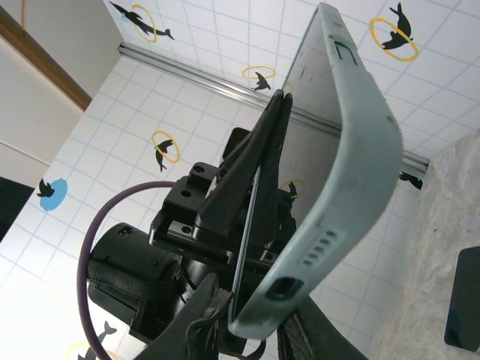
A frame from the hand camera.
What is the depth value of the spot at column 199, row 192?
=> 19.5 centimeters.
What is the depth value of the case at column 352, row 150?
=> 4.5 centimeters.
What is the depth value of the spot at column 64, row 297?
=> 73.4 centimeters.
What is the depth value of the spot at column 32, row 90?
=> 183.2 centimeters.
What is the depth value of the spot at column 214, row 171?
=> 20.7 centimeters.
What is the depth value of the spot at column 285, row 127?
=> 14.8 centimeters.
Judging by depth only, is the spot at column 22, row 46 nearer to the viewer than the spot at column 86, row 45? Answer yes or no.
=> Yes.
